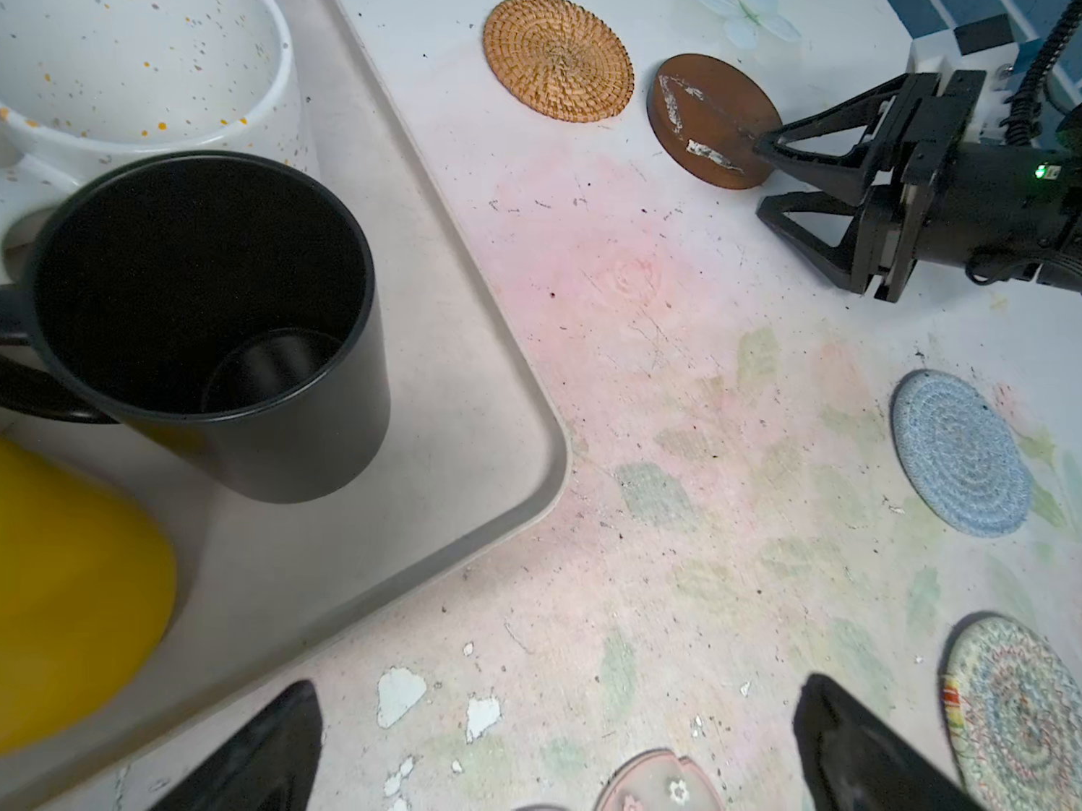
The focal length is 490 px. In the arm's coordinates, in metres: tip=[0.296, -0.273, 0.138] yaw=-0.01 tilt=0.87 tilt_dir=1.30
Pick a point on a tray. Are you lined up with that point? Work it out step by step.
Tray: at (481, 365)
Going straight down, the gripper lands at: (462, 657)
Gap right in the image ≈ 0.001 m
Gap up in the image ≈ 0.127 m
Image right, in the arm's axes = (cos(yaw), sin(yaw)) = (cos(-0.01), sin(-0.01)) = (1.000, -0.010)
Image up, in the arm's axes = (-sin(yaw), cos(yaw)) = (0.010, 1.000)
Move = gap right × image right + gap up × image up = 0.001 × (1.000, -0.010) + 0.127 × (0.010, 1.000) = (0.002, 0.127) m
Goal = tip + move = (0.296, -0.273) + (0.002, 0.127) = (0.298, -0.146) m
Length of the move = √(0.002² + 0.127²) = 0.127 m
Lined up (within 0.02 m)? 0.127 ≥ 0.02, so no
